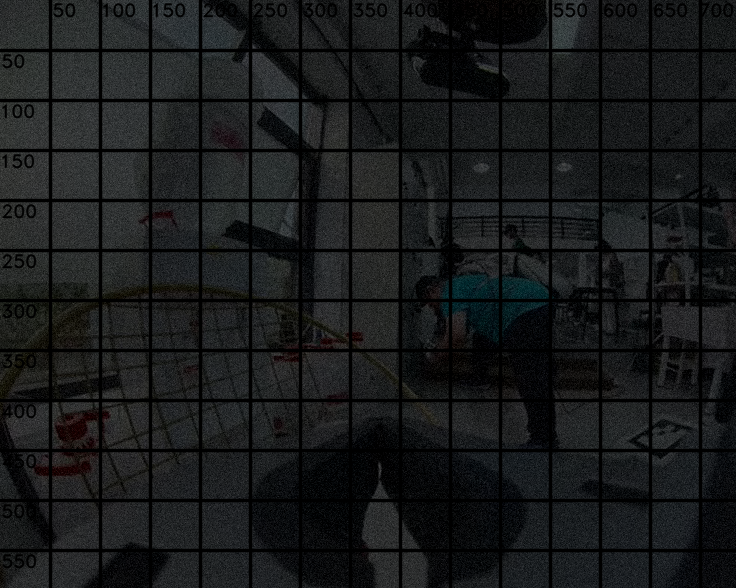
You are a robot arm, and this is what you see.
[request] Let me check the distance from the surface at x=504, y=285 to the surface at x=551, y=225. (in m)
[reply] They're about 8.25 meters apart.
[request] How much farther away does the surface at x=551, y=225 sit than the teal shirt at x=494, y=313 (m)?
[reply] Around 5.42 meters deeper.
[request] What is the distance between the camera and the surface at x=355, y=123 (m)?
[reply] About 1.70 meters.
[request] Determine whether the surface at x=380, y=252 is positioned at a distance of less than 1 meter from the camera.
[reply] no
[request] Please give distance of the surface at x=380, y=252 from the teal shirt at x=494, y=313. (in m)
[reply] I get 0.78 meters.
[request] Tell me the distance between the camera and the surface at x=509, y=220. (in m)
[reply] I'd say 7.06 meters.
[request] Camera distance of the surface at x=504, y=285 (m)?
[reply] 1.11 meters or so.
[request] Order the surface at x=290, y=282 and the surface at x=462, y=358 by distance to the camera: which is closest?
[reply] Going with the surface at x=290, y=282.
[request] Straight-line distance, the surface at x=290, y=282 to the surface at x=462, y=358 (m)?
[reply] About 1.74 meters apart.
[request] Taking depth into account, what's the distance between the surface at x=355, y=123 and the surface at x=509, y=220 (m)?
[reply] About 7.49 meters, straight-line.
